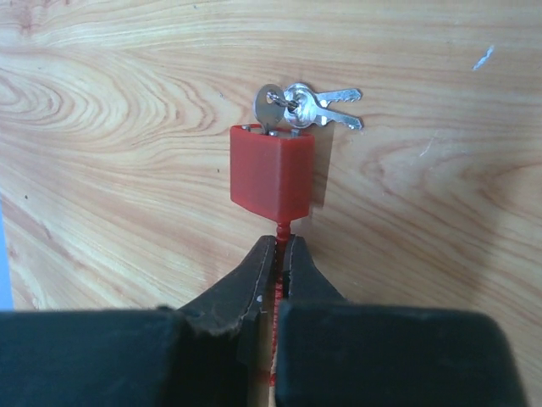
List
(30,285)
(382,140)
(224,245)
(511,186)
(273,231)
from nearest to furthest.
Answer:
(511,186) → (382,140) → (273,231) → (224,245) → (30,285)

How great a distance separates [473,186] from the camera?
0.11 metres

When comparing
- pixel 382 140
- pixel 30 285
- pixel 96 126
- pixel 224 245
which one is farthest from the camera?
pixel 30 285

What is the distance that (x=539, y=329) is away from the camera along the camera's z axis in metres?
0.10

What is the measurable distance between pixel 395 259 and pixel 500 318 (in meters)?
0.04

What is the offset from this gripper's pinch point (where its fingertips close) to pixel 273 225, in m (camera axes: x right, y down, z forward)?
(-0.001, -0.007, 0.009)

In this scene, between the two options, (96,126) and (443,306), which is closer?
(443,306)

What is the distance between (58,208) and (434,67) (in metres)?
0.30

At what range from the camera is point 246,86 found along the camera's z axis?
0.15m

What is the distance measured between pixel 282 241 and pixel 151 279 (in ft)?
0.42

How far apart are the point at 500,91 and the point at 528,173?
24 millimetres

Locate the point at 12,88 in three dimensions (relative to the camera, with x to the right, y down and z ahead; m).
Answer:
(-0.217, -0.097, 0.315)

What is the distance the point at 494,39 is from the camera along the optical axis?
0.10m

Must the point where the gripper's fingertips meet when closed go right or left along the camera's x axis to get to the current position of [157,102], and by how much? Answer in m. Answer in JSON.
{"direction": "left", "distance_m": 0.062}

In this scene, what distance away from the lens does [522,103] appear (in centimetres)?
9.4

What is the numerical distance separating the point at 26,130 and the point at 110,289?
158mm

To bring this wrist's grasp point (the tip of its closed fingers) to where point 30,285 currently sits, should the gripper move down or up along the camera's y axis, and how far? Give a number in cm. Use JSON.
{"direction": "down", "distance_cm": 6.5}

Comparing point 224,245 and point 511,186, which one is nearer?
point 511,186

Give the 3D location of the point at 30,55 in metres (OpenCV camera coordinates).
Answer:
(-0.181, -0.112, 0.282)

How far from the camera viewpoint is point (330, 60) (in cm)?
12.8

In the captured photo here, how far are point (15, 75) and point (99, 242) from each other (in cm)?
16.5

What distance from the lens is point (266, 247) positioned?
0.418 ft

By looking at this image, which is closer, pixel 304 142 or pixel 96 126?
pixel 304 142

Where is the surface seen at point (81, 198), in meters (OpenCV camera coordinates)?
(-0.137, -0.003, 0.271)

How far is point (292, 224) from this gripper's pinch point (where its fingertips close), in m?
0.01

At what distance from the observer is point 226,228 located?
17.8 centimetres

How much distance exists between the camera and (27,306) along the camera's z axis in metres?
0.39
